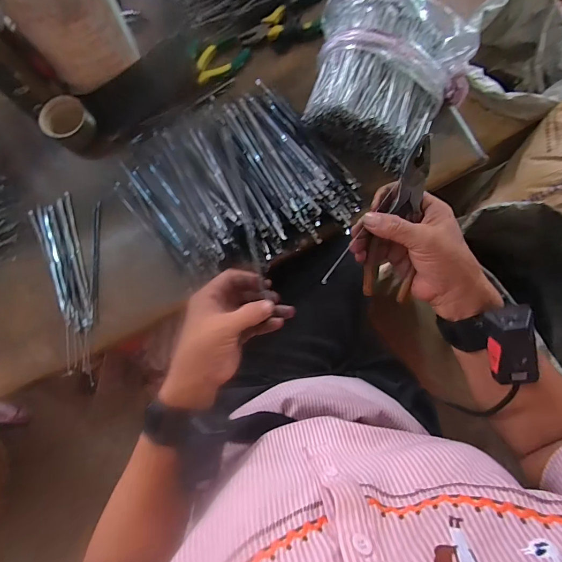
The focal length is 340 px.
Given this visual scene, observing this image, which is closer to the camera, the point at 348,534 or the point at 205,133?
the point at 348,534

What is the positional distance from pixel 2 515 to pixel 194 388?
1.182 metres

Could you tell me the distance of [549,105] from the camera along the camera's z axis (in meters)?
0.692

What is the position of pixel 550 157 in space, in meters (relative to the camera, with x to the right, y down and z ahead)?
(0.520, -0.241, 0.664)

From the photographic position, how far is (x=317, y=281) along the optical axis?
479 millimetres

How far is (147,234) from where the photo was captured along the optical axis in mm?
486

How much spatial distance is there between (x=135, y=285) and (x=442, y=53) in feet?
1.758

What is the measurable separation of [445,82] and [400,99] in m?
0.071

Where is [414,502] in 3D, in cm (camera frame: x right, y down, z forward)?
(8.4, 14.1, 22.2)

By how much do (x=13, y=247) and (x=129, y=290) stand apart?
6.95 inches

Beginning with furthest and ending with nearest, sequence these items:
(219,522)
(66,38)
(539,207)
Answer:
1. (539,207)
2. (66,38)
3. (219,522)

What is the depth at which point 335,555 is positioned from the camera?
7.65 inches

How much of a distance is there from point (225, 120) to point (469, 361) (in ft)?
1.387

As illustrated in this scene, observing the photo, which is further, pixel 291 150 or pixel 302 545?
pixel 291 150

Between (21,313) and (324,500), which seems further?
(21,313)

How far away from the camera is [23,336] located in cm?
47.1

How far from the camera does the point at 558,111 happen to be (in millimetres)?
675

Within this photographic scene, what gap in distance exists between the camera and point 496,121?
0.765 m

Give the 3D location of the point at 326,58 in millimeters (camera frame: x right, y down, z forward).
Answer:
(63, -313, 467)

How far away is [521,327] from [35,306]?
22.55 inches

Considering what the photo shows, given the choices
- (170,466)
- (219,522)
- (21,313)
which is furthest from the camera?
(21,313)

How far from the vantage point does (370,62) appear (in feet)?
1.427

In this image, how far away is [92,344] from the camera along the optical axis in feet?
1.534
